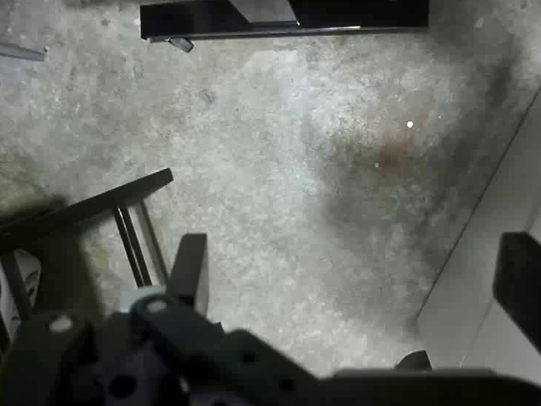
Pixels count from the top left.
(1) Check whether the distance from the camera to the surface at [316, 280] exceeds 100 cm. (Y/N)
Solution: Y
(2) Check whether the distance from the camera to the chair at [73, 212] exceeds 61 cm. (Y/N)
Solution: Y
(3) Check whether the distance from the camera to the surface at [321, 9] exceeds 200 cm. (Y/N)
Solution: N
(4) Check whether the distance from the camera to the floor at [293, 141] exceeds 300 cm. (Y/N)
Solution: N
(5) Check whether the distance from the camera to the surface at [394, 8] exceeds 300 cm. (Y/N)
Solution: N
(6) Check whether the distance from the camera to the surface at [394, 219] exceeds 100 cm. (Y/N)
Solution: Y
